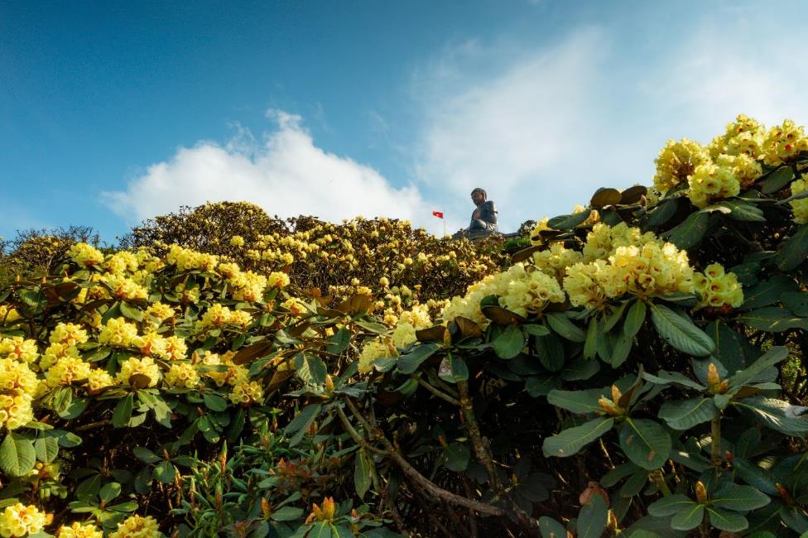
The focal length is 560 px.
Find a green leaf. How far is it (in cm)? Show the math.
Position in the image: (575, 438)
Edge pixels: (543, 452), (613, 420)
Apparent span = sqrt((613 - 543)^2 + (452 - 420)^2) = 77 px
Physical span: about 11.4 cm
Distance from the camera = focal length * physical span / apparent span = 560 * 11.4 / 77 = 82.9 cm
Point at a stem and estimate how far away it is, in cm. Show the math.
Position in the image: (419, 476)
Edge pixels: (338, 408), (502, 514)
Apparent span = sqrt((502 - 338)^2 + (514 - 408)^2) = 195 px
Physical span: about 36.4 cm
Distance from the camera = focal length * physical span / apparent span = 560 * 36.4 / 195 = 104.5 cm
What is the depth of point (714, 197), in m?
1.16
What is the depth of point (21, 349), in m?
1.51
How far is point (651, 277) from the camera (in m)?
0.97
